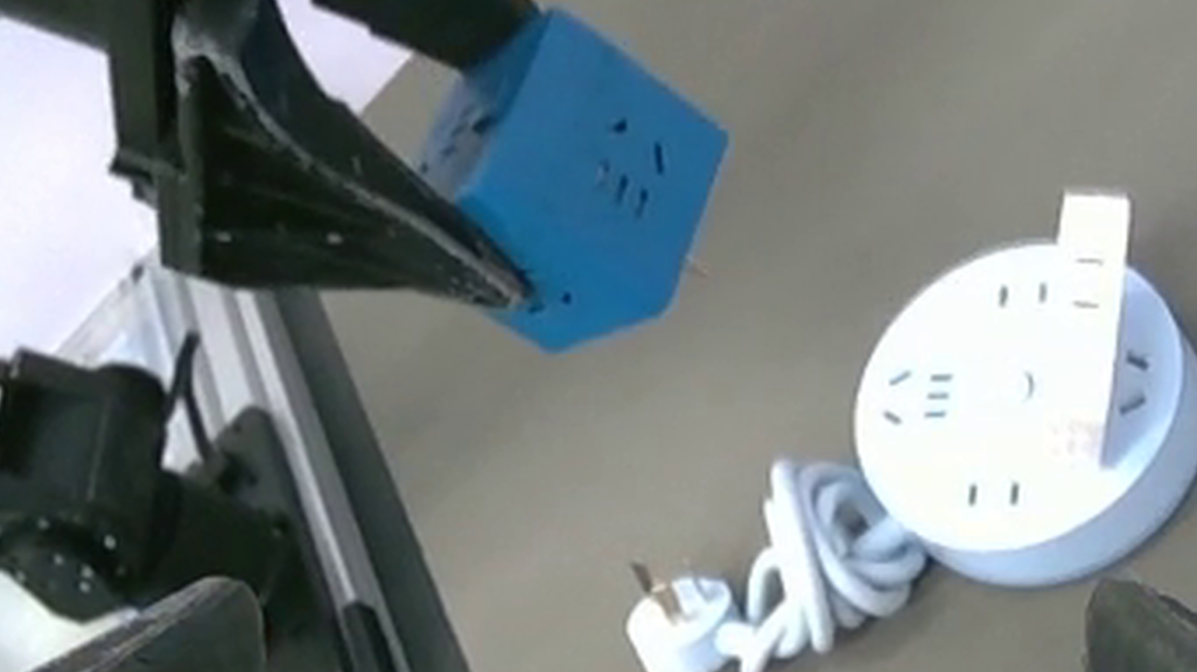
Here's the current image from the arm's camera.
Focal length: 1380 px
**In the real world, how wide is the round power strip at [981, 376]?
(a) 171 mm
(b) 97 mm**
(b)

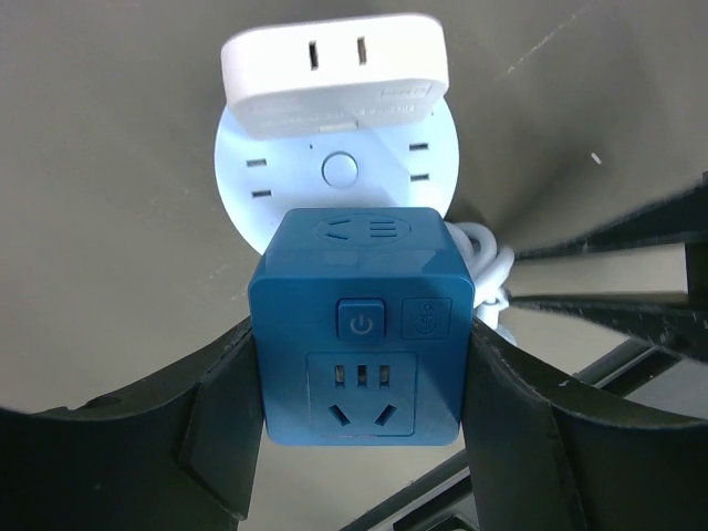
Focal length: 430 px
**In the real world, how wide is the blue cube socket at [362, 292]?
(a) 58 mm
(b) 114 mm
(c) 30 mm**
(a)

